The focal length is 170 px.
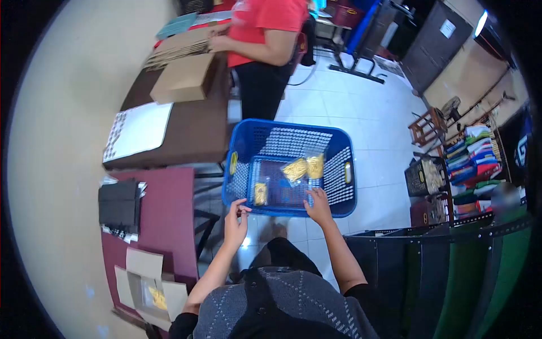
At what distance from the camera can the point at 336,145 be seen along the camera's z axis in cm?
87.7

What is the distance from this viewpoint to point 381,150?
180.7 cm

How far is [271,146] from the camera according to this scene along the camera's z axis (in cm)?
98.7

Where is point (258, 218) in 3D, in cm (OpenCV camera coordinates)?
(-12.6, 38.7, 140.7)

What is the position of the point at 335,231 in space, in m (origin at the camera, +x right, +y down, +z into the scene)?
(0.194, 0.187, 0.501)

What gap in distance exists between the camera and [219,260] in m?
0.403

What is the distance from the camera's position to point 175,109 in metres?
0.735

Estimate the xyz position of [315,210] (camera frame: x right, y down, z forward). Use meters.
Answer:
(0.137, 0.127, 0.558)

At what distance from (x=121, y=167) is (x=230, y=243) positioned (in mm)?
696

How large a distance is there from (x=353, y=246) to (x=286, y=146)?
82.5cm

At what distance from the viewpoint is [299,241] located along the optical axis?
4.292ft

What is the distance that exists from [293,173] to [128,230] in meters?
0.921

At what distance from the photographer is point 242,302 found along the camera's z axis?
23.6cm

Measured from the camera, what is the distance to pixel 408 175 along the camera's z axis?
1.549 m

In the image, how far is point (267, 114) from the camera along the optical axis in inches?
44.01

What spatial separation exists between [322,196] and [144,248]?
2.620ft
